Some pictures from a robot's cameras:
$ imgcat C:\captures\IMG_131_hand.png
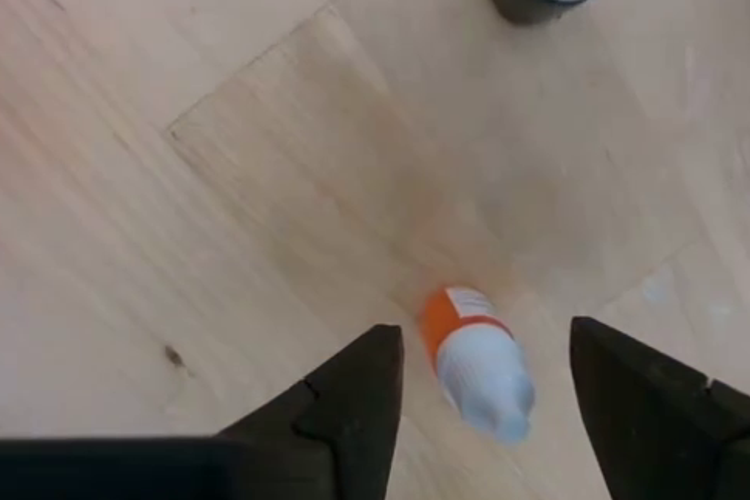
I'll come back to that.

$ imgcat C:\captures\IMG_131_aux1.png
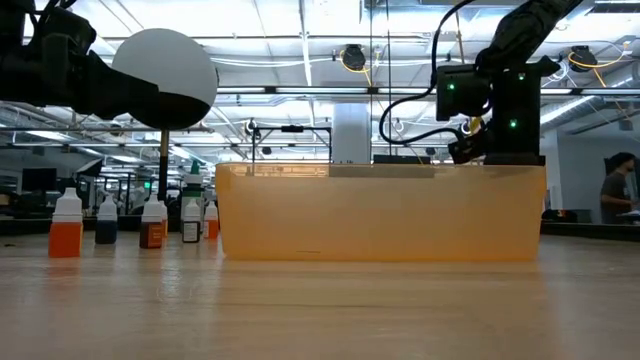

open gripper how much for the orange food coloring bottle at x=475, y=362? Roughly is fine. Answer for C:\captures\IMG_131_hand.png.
about 17 mm

